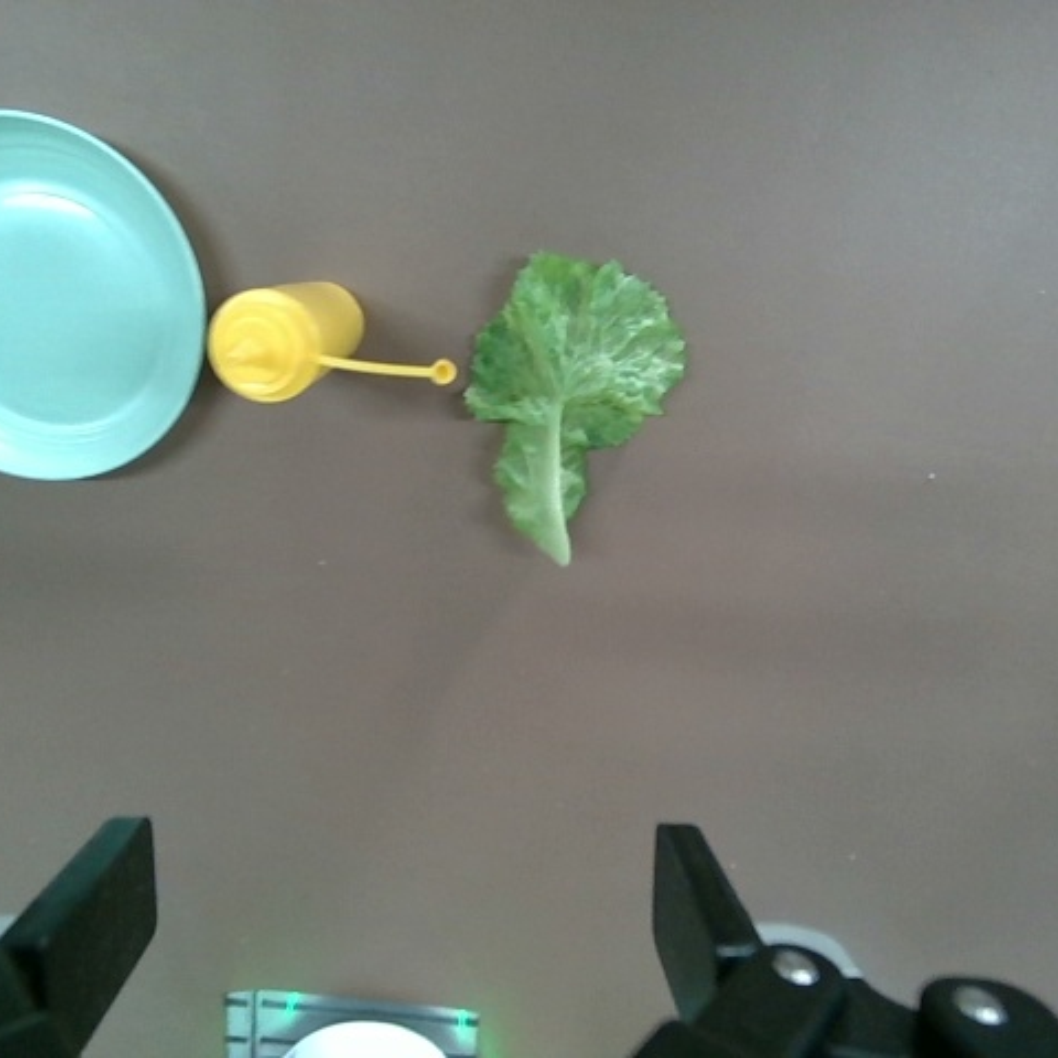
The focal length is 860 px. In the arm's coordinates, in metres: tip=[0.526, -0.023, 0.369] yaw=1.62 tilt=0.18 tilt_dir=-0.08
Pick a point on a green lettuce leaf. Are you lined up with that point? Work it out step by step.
Green lettuce leaf: pixel (578, 358)
Where the gripper would land: (457, 456)
Offset right in the image: about 0.069 m
Offset up in the image: about 0.060 m
Image right, in the arm's axes = (cos(yaw), sin(yaw)) = (cos(1.62), sin(1.62)) = (-0.049, 0.999)
Image up, in the arm's axes = (-sin(yaw), cos(yaw)) = (-0.999, -0.049)
Move = offset right * image right + offset up * image up = 0.069 * (-0.049, 0.999) + 0.060 * (-0.999, -0.049) = (-0.063, 0.066) m
Target = tip + move = (0.526, -0.023) + (-0.063, 0.066) = (0.463, 0.043) m
Length of the move = sqrt((-0.063)^2 + 0.066^2) = 0.091 m
Lined up (within 0.02 m)? 0.091 >= 0.02, so no
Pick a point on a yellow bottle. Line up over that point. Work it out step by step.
Yellow bottle: pixel (274, 336)
Where the gripper would land: (457, 456)
Offset right in the image: about -0.071 m
Offset up in the image: about 0.083 m
Image right, in the arm's axes = (cos(yaw), sin(yaw)) = (cos(1.62), sin(1.62)) = (-0.049, 0.999)
Image up, in the arm's axes = (-sin(yaw), cos(yaw)) = (-0.999, -0.049)
Move = offset right * image right + offset up * image up = -0.071 * (-0.049, 0.999) + 0.083 * (-0.999, -0.049) = (-0.079, -0.075) m
Target = tip + move = (0.526, -0.023) + (-0.079, -0.075) = (0.447, -0.098) m
Length of the move = sqrt((-0.079)^2 + (-0.075)^2) = 0.109 m
Already lined up (within 0.02 m)? 0.109 >= 0.02, so no
